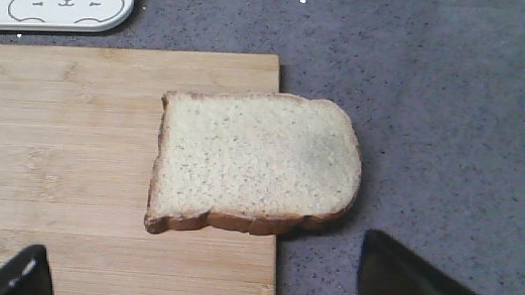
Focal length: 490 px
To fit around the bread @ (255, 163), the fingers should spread 14 cm.
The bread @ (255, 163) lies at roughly 33 cm from the camera.
